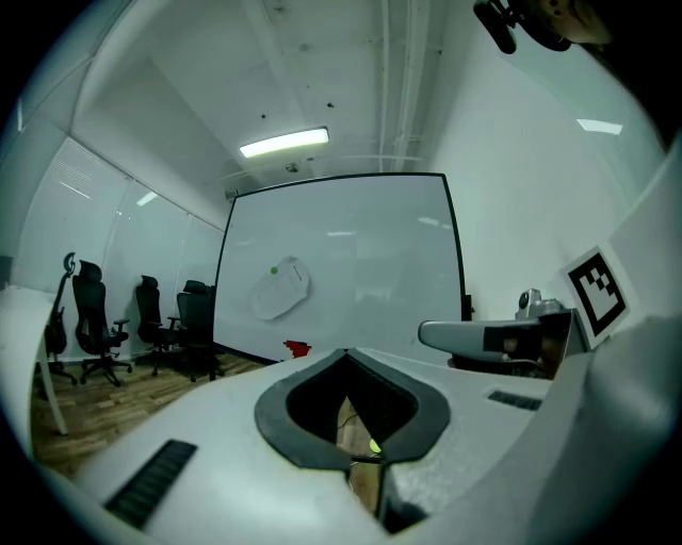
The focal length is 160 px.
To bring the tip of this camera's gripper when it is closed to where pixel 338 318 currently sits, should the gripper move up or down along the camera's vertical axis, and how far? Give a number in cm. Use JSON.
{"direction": "down", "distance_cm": 12.6}

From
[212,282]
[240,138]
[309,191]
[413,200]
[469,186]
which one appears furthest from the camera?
[212,282]

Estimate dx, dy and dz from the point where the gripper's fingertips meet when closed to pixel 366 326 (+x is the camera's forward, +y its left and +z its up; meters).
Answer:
(0.471, -0.080, -0.149)

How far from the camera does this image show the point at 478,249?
1103mm

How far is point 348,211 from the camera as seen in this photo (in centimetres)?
68.5

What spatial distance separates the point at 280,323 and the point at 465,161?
190.9cm

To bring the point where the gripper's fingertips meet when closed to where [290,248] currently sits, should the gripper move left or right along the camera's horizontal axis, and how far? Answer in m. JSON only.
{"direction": "left", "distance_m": 0.244}

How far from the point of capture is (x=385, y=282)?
1.961 feet

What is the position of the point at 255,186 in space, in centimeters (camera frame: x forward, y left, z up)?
(309.0, 194.5, 191.7)

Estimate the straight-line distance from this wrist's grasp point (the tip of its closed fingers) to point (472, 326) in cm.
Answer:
9.9

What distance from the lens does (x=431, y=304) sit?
1.801 feet

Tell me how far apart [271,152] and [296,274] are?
2826mm

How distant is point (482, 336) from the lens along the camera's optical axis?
97 mm

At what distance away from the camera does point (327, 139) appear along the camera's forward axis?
1.571 meters

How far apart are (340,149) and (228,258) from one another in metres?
2.619

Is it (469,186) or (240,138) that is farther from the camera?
(240,138)

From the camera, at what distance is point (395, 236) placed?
62.3cm

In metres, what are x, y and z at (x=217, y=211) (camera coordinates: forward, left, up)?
(2.676, 2.526, 1.244)

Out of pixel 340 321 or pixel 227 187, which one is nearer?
pixel 340 321

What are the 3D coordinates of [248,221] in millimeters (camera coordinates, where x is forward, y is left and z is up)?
(795, 517, 280)

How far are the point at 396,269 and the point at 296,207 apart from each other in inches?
21.85

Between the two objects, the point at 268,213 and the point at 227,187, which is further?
the point at 227,187

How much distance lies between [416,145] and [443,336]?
10.001 feet

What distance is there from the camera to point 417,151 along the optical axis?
2.161 meters

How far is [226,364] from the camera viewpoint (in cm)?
210.7

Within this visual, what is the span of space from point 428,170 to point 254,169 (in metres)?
2.892

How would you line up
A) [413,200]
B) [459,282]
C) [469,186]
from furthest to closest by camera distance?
[469,186] → [413,200] → [459,282]
